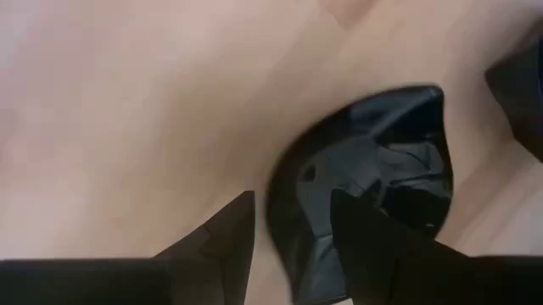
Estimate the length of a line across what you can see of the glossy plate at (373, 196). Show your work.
Actual size ≈ 8.5 cm
Edges: (267, 208), (452, 187)
Apparent size = √((452 − 267)² + (208 − 187)²) = 186 px
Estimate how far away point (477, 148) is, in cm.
16.1
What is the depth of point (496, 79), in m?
0.146
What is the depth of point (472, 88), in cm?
15.1
